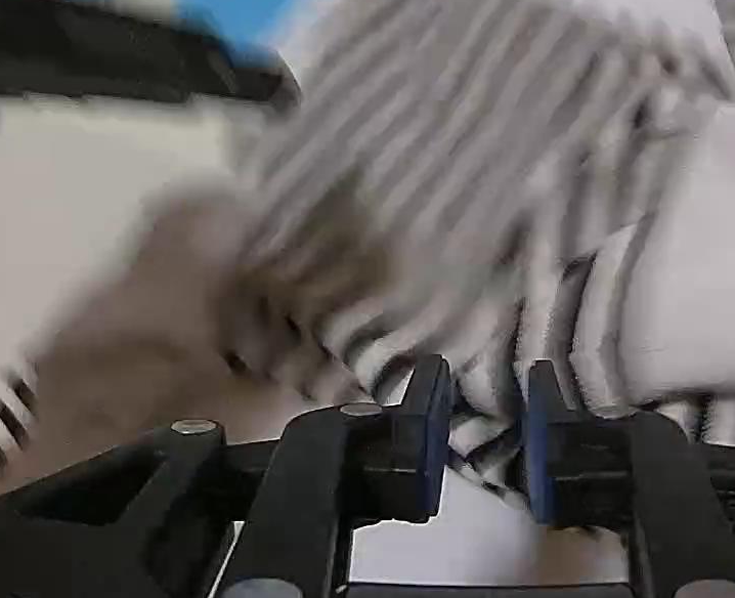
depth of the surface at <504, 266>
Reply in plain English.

That's 26.0 cm.

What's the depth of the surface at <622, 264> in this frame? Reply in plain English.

It's 24.1 cm away.

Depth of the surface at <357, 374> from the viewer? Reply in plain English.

Estimated at 26.1 cm.

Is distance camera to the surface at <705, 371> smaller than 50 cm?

Yes

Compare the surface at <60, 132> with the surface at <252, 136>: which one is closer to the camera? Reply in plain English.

That would be the surface at <252, 136>.

